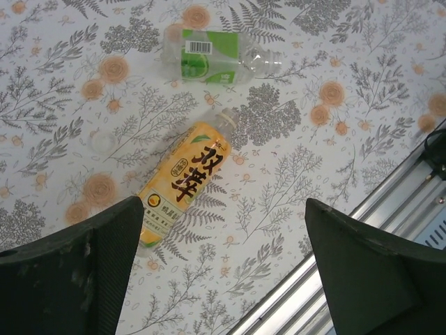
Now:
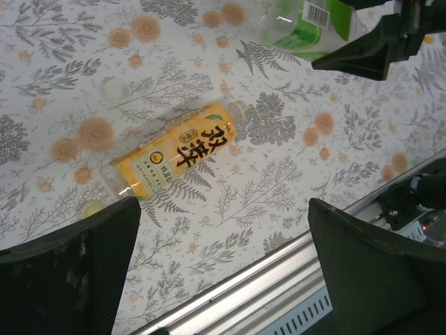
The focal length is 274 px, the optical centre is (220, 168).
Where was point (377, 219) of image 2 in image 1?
[429, 179]
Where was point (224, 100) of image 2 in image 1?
[211, 112]
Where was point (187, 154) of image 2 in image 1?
[184, 186]
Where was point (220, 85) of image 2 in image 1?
[204, 97]
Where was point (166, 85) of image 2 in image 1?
[150, 118]
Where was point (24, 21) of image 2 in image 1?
[7, 108]
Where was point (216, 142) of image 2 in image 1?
[210, 162]
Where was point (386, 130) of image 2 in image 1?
[411, 75]
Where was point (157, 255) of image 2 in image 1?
[192, 288]
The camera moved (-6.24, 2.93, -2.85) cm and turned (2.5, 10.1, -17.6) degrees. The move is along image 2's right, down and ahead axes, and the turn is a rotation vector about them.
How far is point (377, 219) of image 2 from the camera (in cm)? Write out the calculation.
In image 1: (429, 179)
Lens distortion: small
Without the rotation = (429, 179) rotated by (-2.5, -10.1, 17.6) degrees = (350, 239)
Shift in x = 350 - 377 = -27 px
Pixels from centre = 350 - 220 = 130 px
Depth = (focal length · move right - pixels from centre · move ahead) / shift = (274 · (-6.24) - 130 · (-2.85)) / (-27) = (-1709.76 - (-370.5)) / (-27) = -1339.26 / (-27) = 49.6 cm
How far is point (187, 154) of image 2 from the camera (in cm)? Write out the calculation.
In image 1: (184, 186)
Lens distortion: small
Without the rotation = (184, 186) rotated by (-2.5, -10.1, 17.6) degrees = (128, 179)
Shift in x = 128 - 187 = -59 px
Pixels from centre = 128 - 220 = -92 px
Depth = (focal length · move right - pixels from centre · move ahead) / shift = (274 · (-6.24) - (-92) · (-2.85)) / (-59) = (-1709.76 - 262.2) / (-59) = -1971.96 / (-59) = 33.4 cm
